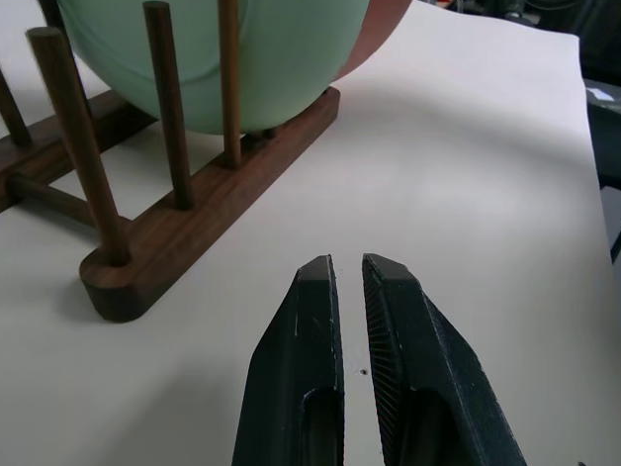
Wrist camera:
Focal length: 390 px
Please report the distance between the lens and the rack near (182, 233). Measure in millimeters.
157
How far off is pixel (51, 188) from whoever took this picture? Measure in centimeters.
17.7
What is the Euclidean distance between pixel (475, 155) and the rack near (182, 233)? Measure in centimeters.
20.5
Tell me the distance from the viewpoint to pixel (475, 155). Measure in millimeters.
267
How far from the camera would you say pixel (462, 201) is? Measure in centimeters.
22.7
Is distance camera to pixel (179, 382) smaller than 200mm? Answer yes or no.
yes
